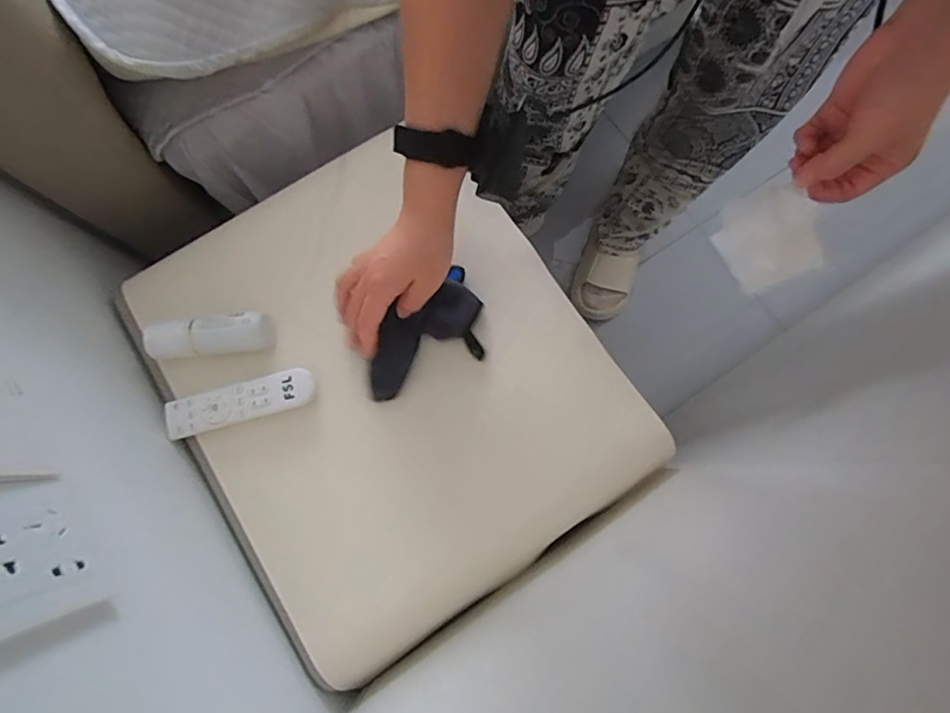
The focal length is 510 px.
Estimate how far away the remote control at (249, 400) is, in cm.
51.1
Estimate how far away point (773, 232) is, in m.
0.400
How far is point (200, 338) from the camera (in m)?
0.494
